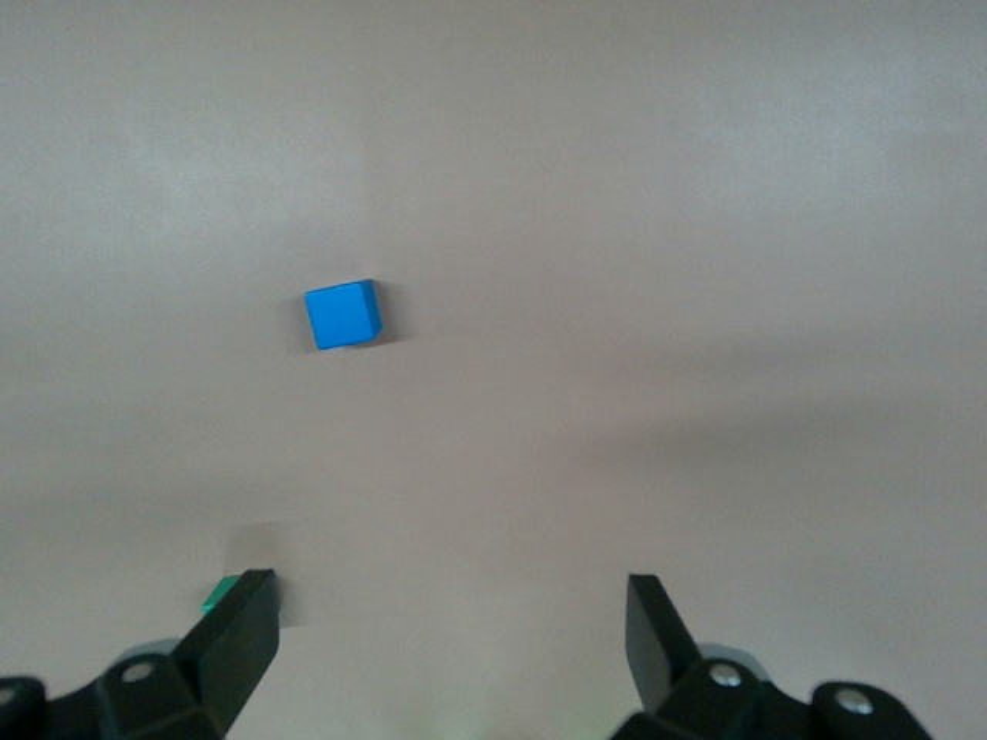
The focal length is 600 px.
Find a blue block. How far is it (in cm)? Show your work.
Location: (344, 315)
Edges: (310, 322), (376, 307)
Size in the image = √((376 - 310)² + (322 - 307)²) = 68 px
Actual size ≈ 5.6 cm
Distance = focal length × actual size / size in the image = 600 × 5.6 / 68 = 49.4 cm
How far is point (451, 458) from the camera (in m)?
0.573
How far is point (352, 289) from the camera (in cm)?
49.1
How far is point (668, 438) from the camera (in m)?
0.574
